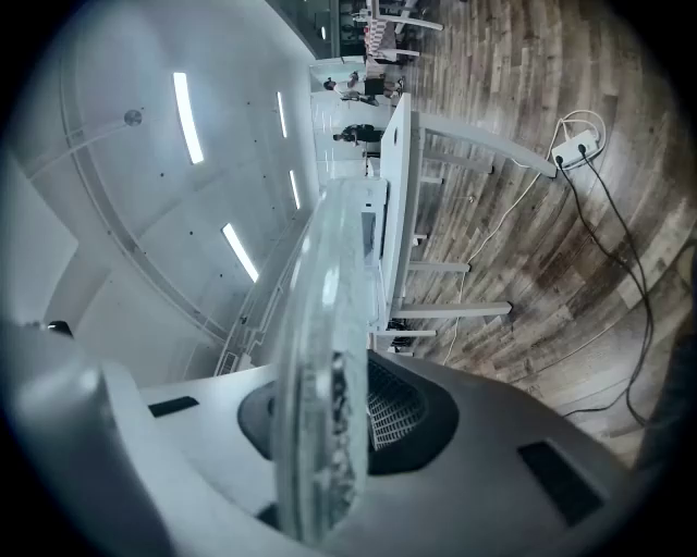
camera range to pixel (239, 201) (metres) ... 3.14
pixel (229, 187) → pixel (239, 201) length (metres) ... 0.43
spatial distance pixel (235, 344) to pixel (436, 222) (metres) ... 4.03
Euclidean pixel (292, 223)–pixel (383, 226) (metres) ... 5.14
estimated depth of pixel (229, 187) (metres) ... 2.75
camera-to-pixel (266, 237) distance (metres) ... 4.45
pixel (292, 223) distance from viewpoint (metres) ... 5.19
